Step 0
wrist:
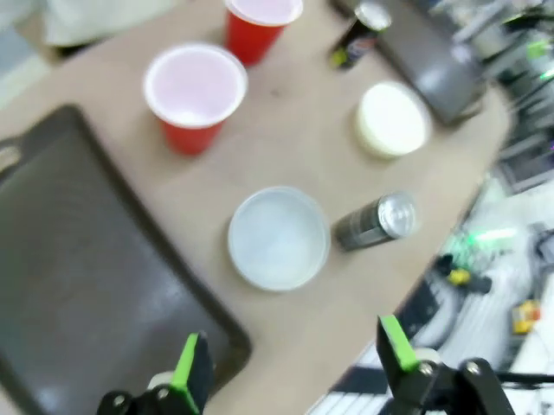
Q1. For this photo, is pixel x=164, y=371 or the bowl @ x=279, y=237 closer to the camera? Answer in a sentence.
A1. Pixel x=164, y=371 is in front.

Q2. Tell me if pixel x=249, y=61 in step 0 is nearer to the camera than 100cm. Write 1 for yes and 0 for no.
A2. 1

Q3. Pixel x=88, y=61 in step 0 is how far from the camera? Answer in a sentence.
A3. It's 35.7cm away.

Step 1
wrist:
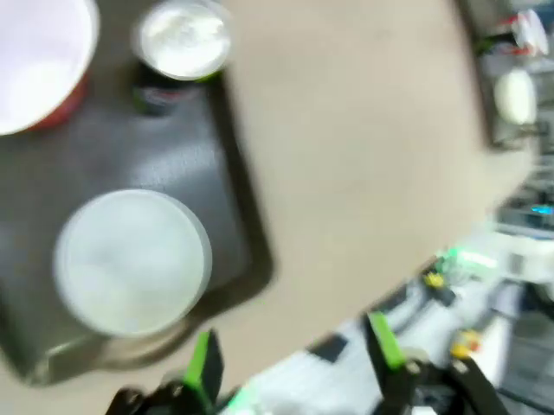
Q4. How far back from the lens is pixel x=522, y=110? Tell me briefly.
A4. 49.0cm, roughly.

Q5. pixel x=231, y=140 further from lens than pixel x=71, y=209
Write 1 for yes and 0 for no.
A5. 1

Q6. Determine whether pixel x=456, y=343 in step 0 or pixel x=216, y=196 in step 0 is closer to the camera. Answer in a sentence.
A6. Pixel x=216, y=196 in step 0 is closest.

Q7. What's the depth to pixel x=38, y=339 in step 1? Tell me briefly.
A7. Maybe 21.0cm.

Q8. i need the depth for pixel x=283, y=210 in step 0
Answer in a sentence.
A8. Pixel x=283, y=210 in step 0 sits about 36.8cm away.

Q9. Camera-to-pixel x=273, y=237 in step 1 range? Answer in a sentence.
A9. It's about 34.0cm away.

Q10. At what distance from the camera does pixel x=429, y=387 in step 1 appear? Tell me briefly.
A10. Estimated at 8.0cm.

